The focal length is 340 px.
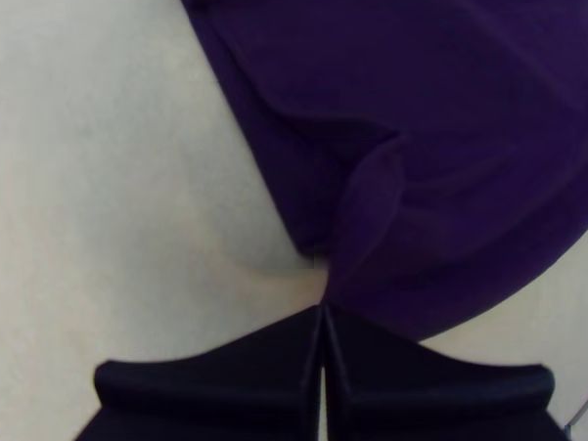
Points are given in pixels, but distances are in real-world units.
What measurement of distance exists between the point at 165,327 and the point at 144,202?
0.060 m

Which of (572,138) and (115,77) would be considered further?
(572,138)

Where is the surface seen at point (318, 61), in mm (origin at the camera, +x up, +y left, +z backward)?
(84, -12, -163)

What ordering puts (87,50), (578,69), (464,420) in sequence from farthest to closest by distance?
(578,69)
(87,50)
(464,420)

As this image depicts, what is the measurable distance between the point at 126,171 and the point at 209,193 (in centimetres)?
4.4

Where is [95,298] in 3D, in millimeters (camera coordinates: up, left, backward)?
(-38, 99, -144)

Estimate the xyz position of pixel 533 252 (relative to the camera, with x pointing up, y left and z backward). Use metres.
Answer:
(-0.022, -0.164, -0.189)

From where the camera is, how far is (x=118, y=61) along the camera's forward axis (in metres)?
0.148

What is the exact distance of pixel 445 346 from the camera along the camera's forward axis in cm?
18.2

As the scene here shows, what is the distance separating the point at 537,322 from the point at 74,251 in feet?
1.003

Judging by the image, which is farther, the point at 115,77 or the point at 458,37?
the point at 458,37

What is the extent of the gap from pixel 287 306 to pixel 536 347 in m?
0.203

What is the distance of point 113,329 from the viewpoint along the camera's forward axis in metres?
0.145

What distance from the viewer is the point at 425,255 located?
0.169 meters

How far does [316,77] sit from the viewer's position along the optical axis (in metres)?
0.164

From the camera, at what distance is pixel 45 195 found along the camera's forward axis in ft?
0.457

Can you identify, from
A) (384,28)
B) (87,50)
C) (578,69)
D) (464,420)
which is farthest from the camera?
(578,69)

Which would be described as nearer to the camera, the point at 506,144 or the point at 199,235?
the point at 199,235

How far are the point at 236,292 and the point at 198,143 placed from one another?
0.074m

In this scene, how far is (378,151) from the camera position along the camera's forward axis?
167mm

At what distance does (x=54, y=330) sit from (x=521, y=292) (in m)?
0.293

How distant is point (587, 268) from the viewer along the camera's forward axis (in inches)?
8.53

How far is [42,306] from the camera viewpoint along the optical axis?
13.7 centimetres
